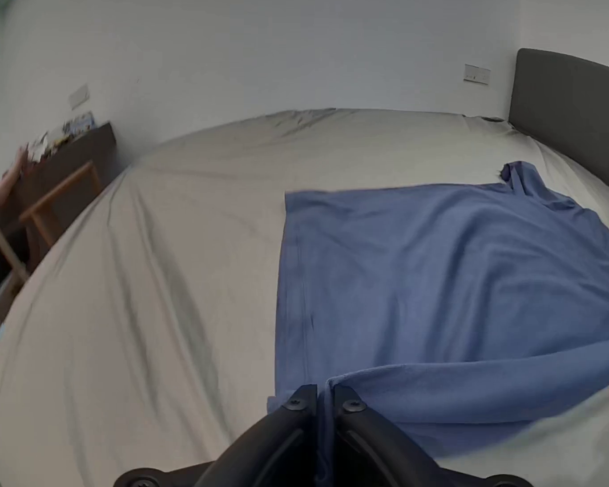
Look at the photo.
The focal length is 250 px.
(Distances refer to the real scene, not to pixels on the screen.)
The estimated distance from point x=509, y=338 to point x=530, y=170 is 48.8 cm.
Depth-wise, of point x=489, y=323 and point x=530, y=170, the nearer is point x=489, y=323.
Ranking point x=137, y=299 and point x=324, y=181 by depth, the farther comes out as point x=324, y=181.
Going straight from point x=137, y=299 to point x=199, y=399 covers 18.3 cm.
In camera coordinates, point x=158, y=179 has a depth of 68.1 cm.
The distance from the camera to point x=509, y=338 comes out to 18.5 cm.
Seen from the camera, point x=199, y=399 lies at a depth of 18.6 cm.
